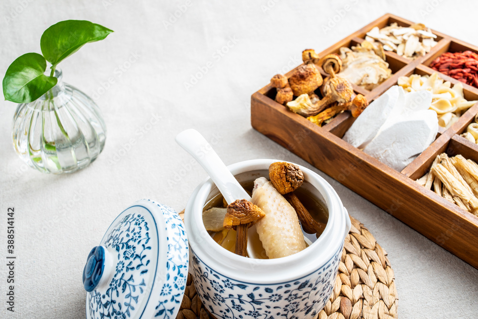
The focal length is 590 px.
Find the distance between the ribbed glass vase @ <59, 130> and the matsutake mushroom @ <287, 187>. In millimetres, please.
243 millimetres
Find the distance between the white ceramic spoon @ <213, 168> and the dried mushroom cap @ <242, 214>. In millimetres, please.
46 millimetres
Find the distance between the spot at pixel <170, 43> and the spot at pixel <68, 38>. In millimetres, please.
295 millimetres
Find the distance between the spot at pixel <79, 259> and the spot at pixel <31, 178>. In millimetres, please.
121 millimetres
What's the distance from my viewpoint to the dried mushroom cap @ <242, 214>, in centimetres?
I'd say 38 centimetres.
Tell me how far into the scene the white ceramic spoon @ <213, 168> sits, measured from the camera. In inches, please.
Its depth is about 16 inches.
